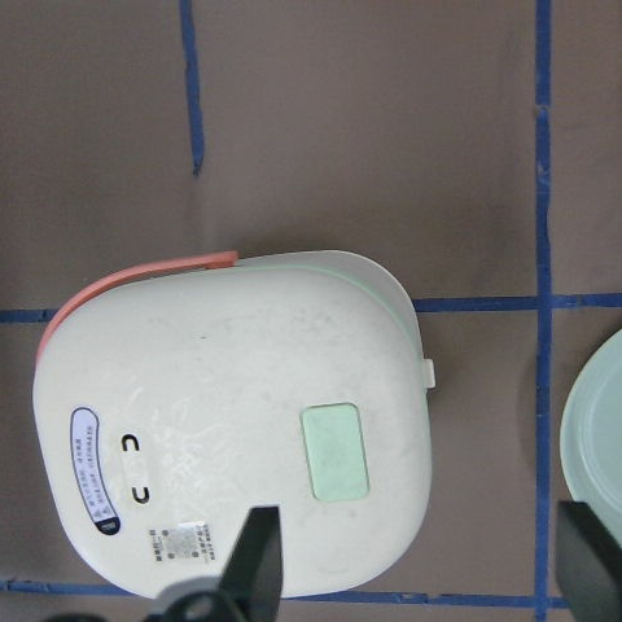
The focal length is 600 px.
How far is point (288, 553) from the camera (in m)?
0.279
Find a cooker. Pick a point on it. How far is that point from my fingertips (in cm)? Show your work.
Where the fingertips would meet: at (417, 532), depth ≈ 16.0 cm
Cooker: at (228, 428), depth ≈ 26.9 cm
Ahead = object depth - fingertip depth = 26.9 - 16.0 = 10.9 cm
Right of the fingertips ≈ -7.7 cm
Down from the fingertips ≈ -0.6 cm
Straight-line distance = √(ahead² + right² + down²) = √(10.9² + (-7.7)² + (-0.6)²) = 13.4 cm
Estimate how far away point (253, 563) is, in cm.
12.2
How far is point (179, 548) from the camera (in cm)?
28.2
